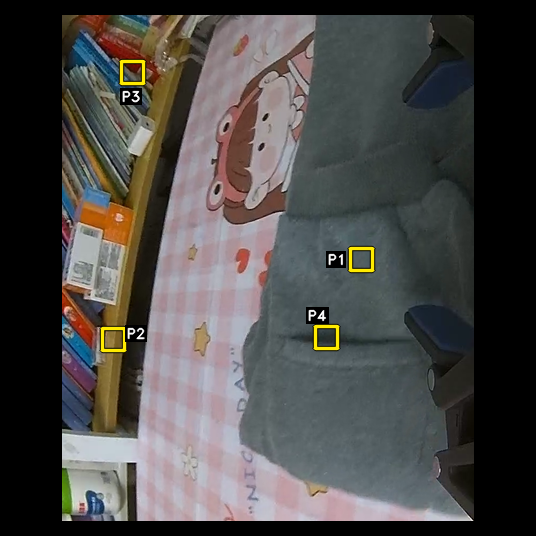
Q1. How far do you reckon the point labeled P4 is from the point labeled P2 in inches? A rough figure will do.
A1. 16 inches

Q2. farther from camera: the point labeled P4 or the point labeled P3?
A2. The point labeled P3

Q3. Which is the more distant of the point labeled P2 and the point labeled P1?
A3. The point labeled P2

